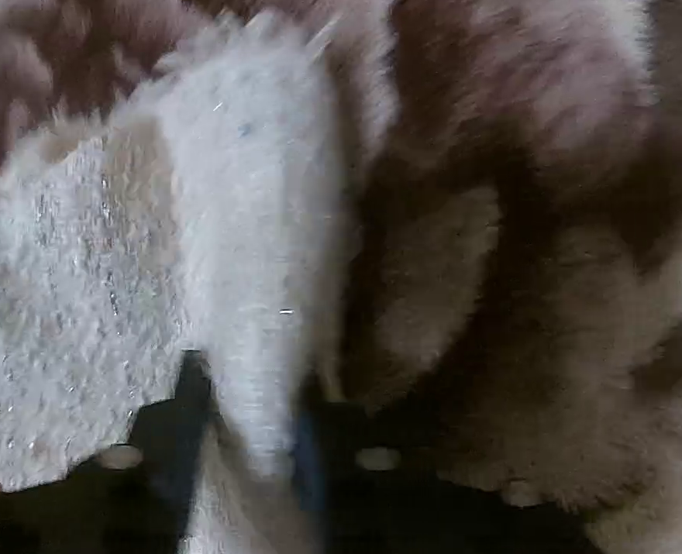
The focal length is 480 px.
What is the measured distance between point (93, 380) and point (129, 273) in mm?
32

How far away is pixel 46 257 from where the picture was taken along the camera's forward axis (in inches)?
4.74

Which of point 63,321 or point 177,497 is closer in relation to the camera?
point 177,497

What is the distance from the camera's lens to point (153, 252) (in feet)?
0.371

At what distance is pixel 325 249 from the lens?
101 mm

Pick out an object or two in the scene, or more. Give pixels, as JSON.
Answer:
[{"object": "blanket", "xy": [560, 104]}]

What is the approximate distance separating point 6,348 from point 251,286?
0.292 feet

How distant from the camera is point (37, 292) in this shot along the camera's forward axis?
121 millimetres

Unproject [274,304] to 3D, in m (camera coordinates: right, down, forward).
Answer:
(-0.014, 0.006, 0.098)

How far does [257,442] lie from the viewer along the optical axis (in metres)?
0.098

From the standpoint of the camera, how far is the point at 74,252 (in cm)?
11.9

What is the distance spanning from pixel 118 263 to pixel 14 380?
0.183 ft

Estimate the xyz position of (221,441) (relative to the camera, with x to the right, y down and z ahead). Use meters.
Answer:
(-0.026, 0.037, 0.100)

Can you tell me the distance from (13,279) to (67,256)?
0.080 ft

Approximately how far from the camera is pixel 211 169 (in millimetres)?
108

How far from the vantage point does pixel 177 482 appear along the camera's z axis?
7.1cm
